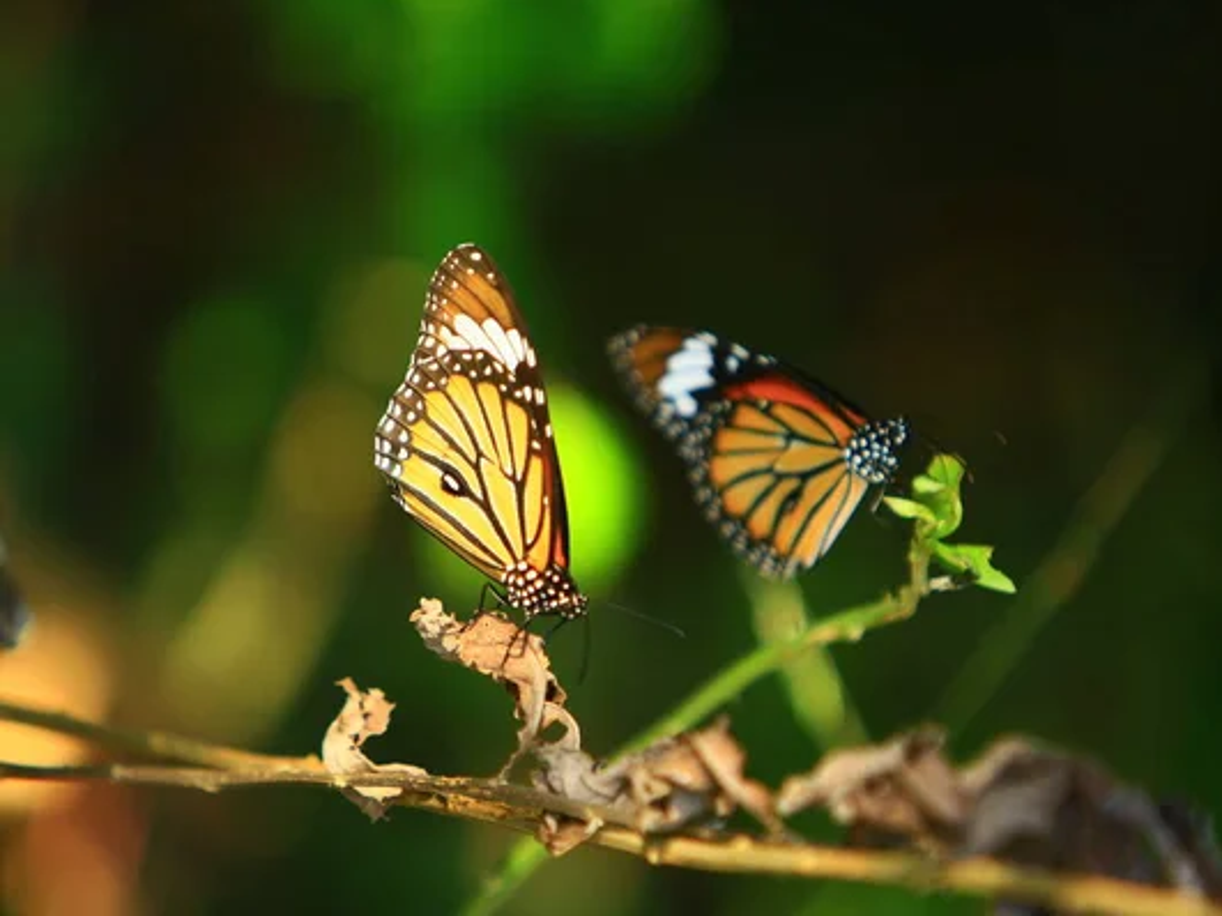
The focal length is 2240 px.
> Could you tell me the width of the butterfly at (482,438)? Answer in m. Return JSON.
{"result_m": 0.024}
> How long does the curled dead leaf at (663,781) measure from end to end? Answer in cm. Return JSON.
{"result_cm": 2.5}
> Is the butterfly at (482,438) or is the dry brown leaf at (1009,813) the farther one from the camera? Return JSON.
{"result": "butterfly"}
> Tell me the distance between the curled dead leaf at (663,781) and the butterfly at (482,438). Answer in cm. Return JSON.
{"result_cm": 7.9}
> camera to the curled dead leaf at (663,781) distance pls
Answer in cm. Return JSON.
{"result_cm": 24.2}
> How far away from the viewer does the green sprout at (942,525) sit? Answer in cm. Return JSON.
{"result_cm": 24.5}
